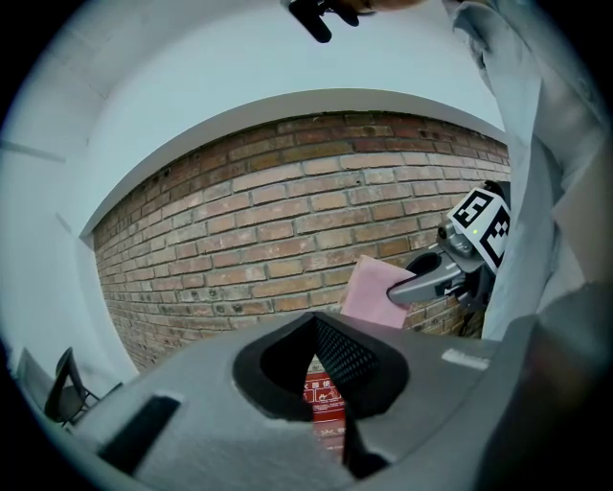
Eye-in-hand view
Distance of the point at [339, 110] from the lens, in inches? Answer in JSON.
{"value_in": 14.5}
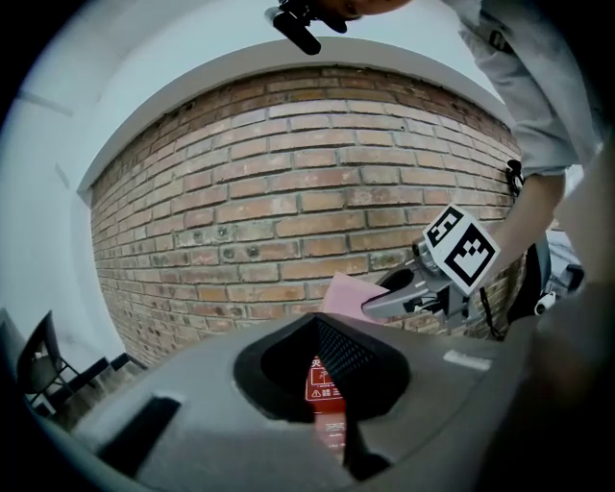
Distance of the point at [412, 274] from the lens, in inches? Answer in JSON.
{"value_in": 7.3}
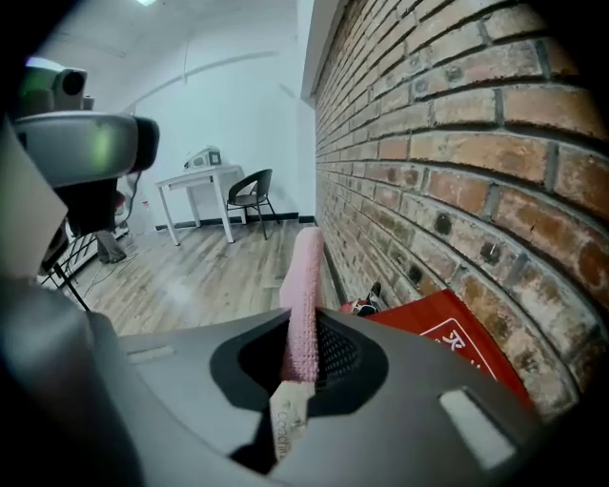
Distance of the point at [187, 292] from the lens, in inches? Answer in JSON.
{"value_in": 32.2}
